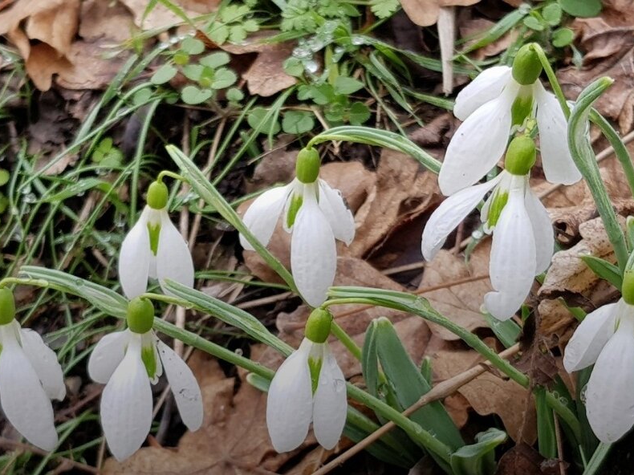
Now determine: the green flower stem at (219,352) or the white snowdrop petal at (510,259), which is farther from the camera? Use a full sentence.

Between the white snowdrop petal at (510,259) and the green flower stem at (219,352), the one that lies farther from the camera is the green flower stem.

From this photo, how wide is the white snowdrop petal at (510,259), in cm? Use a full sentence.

The true width of the white snowdrop petal at (510,259) is 1.1 centimetres.

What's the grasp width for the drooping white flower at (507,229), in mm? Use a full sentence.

The width across the drooping white flower at (507,229) works out to 32 millimetres.

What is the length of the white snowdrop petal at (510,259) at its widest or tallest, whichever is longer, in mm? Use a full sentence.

At its longest, the white snowdrop petal at (510,259) measures roughly 31 millimetres.

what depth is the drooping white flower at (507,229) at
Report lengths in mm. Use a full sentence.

From the lens, the drooping white flower at (507,229) is about 325 millimetres away.

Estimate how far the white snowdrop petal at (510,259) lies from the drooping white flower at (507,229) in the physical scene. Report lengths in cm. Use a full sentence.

The Euclidean distance from the drooping white flower at (507,229) to the white snowdrop petal at (510,259) measures 0.8 centimetres.

